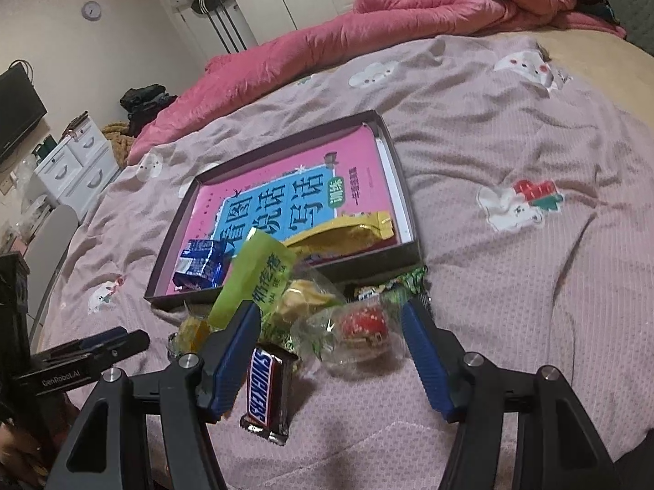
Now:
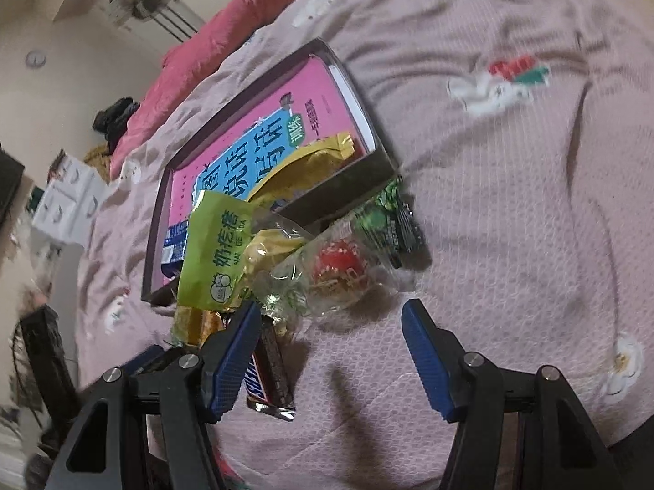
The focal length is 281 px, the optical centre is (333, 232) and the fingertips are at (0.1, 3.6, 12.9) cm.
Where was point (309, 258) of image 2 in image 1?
[343, 316]
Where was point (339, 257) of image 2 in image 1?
[370, 322]
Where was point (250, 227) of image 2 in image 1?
[289, 273]
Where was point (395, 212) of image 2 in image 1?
[417, 295]
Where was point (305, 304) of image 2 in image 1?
[330, 352]
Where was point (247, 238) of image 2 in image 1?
[284, 282]
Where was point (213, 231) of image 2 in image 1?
[258, 268]
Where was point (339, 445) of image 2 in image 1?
[327, 472]
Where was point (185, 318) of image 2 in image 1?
[191, 331]
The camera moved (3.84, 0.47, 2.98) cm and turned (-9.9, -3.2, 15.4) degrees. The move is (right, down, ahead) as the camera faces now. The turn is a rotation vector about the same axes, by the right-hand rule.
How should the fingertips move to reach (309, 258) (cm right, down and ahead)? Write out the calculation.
In image 1: (343, 316)
Lens distortion: small
Corrected for the turn = (343, 316) rotated by (9.9, 3.2, -15.4) degrees = (373, 259)
Shift in x = 373 − 309 = 64 px
Pixels from centre = 373 − 333 = 40 px
Depth = (focal length × move right − pixels from centre × move ahead) ÷ shift = (281 × 3.84 − 40 × 2.98) ÷ 64 = (1079.04 − 119.2) ÷ 64 = 959.84 ÷ 64 = 15.0 cm
Right of the camera = (x − centre x) × depth ÷ focal length = (309 − 333) × 15.0 ÷ 281 = -1.3 cm
Down from the camera = (y − centre y) × depth ÷ focal length = (258 − 232) × 15.0 ÷ 281 = 1.4 cm
From the fingertips = (right, down, depth) − fingertips = (-1.3, 1.4, 15.0) − (0.1, 3.6, 12.9) = (-1.4, -2.2, 2.1) cm
Between the fingers? no
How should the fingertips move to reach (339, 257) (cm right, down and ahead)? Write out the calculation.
In image 1: (370, 322)
Lens distortion: small
Corrected for the turn = (370, 322) rotated by (9.9, 3.2, -15.4) degrees = (400, 257)
Shift in x = 400 − 339 = 61 px
Pixels from centre = 400 − 333 = 67 px
Depth = (focal length × move right − pixels from centre × move ahead) ÷ shift = (281 × 3.84 − 67 × 2.98) ÷ 61 = (1079.04 − 199.66) ÷ 61 = 879.38 ÷ 61 = 14.4 cm
Right of the camera = (x − centre x) × depth ÷ focal length = (339 − 333) × 14.4 ÷ 281 = 0.3 cm
Down from the camera = (y − centre y) × depth ÷ focal length = (257 − 232) × 14.4 ÷ 281 = 1.3 cm
From the fingertips = (right, down, depth) − fingertips = (0.3, 1.3, 14.4) − (0.1, 3.6, 12.9) = (0.2, -2.3, 1.5) cm
Between the fingers? no
